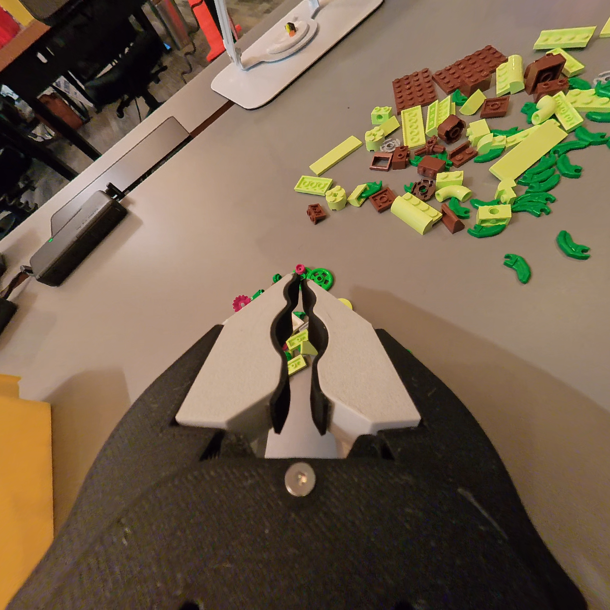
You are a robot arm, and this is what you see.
The depth of the point at (59, 71) exceeds that of the loose bricks at (462, 148) by 36in.
The depth of the grey table at (198, 231) exceeds that of the point at (510, 455) by 6in.
The depth of the point at (279, 163) exceeds that of the point at (367, 378) by 7in.
